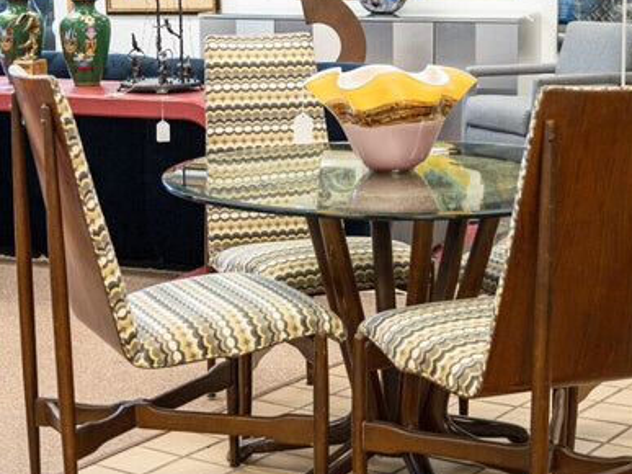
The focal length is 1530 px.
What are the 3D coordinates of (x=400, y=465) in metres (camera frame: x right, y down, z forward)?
(0.21, 0.58, 3.87)

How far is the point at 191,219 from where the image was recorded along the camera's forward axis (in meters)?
5.98

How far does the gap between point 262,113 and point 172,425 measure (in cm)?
140

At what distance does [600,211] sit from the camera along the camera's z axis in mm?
2913

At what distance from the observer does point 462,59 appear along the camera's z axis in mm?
8870

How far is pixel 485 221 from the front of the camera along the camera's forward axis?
3532mm

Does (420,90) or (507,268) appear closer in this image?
(507,268)

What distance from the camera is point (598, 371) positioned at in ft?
10.0

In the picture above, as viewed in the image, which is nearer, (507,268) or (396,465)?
(507,268)

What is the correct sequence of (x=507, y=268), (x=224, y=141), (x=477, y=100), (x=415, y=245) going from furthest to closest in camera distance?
(x=477, y=100) > (x=224, y=141) > (x=415, y=245) > (x=507, y=268)

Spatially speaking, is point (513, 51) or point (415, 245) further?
point (513, 51)

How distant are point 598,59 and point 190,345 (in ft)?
15.4

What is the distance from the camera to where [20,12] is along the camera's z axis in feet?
19.3

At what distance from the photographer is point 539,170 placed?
2.84m

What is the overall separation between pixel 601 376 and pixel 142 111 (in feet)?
9.43

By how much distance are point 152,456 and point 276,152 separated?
2.87 ft

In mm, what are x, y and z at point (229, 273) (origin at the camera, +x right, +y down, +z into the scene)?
(-213, 90, 3756)

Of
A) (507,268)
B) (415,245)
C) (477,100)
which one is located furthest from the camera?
(477,100)

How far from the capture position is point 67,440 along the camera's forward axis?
3289 millimetres

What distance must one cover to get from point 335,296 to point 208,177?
0.43m

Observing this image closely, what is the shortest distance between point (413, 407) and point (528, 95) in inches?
205

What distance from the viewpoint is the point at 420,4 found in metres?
9.27

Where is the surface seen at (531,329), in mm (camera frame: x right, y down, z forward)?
(418, 179, 2963)
